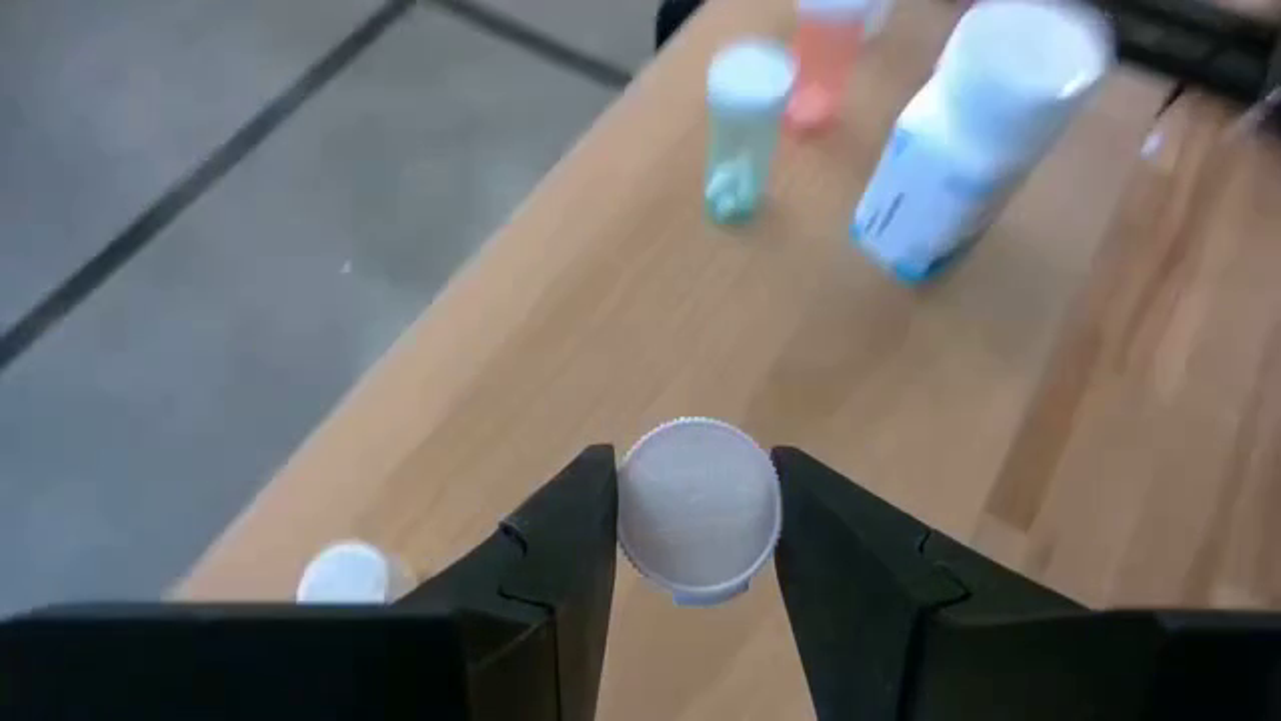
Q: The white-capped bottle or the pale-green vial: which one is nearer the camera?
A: the white-capped bottle
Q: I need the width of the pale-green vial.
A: 0.9 inches
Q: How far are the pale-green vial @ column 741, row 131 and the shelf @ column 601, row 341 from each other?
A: 3.4 inches
